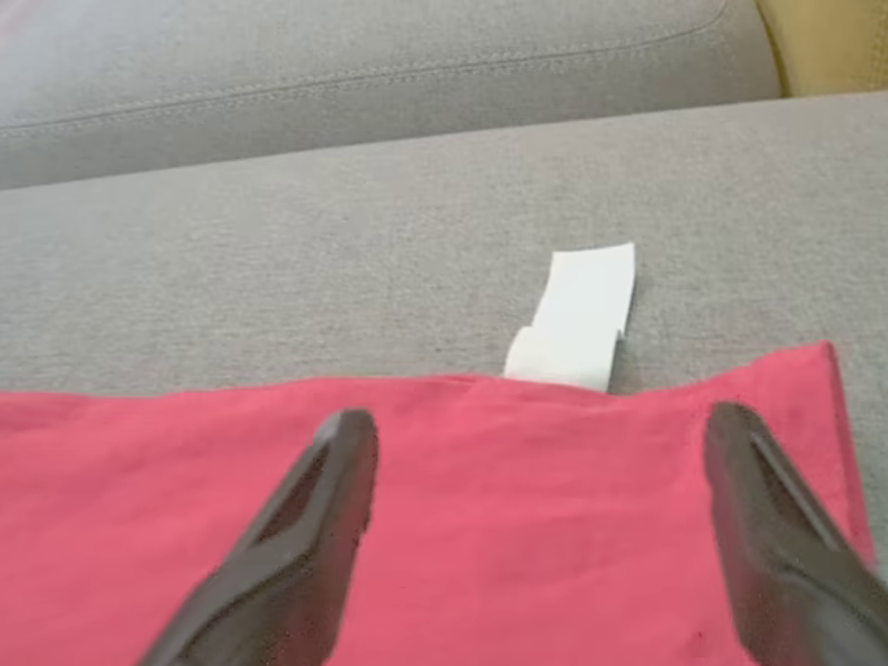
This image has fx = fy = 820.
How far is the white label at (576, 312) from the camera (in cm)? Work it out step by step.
Actual span ≈ 2.6 cm
Endpoints: (538, 301), (624, 326)
Apparent span = √((624 - 538)² + (326 - 301)²) = 90 px
Depth = focal length × actual span / apparent span = 820 × 2.6 / 90 = 23.7 cm
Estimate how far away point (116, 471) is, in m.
0.20
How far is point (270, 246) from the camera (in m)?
0.28
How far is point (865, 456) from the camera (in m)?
0.18
